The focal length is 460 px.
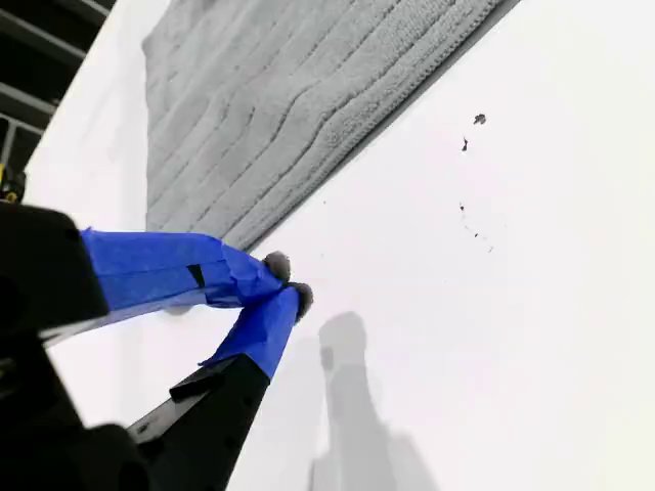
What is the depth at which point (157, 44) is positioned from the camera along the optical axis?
39.5 centimetres

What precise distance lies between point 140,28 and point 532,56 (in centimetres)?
43.6

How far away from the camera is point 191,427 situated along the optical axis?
0.262 ft

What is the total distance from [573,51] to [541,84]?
1.1 cm

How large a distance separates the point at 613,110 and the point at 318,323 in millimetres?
104

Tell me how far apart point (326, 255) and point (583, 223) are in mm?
85

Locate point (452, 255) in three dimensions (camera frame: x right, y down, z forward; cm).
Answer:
(3.4, 0.3, 12.9)

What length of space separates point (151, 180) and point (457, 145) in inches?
9.21

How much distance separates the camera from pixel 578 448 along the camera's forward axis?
94 millimetres

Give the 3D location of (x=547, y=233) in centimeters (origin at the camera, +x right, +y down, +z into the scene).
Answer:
(5.2, -0.3, 11.2)

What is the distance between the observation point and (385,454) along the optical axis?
126 millimetres

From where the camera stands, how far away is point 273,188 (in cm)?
19.9

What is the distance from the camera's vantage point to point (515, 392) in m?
0.106

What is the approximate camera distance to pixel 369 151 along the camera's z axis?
0.167 metres

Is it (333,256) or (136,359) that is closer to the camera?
(333,256)

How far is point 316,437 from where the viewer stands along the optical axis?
14.5cm

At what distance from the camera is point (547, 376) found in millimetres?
102

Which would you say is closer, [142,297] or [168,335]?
[142,297]

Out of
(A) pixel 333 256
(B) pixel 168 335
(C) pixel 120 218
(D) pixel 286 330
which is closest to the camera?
(D) pixel 286 330

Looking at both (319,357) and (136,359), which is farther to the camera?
(136,359)

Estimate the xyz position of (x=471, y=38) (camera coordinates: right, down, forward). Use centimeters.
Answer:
(4.5, -6.6, 14.8)

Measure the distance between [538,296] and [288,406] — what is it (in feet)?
0.298

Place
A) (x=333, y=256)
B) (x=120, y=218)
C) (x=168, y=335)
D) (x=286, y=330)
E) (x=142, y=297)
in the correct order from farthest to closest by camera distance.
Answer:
(x=120, y=218), (x=168, y=335), (x=333, y=256), (x=286, y=330), (x=142, y=297)
